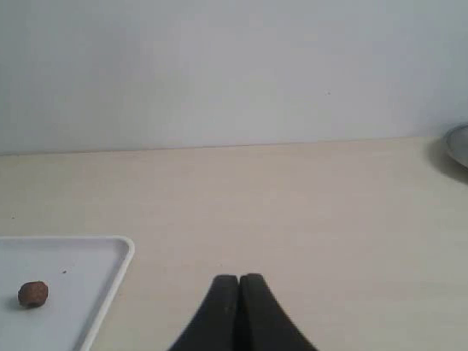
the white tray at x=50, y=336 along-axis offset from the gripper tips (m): 0.199
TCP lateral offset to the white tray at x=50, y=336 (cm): left 15.7
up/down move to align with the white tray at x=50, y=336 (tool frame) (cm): down 17.4
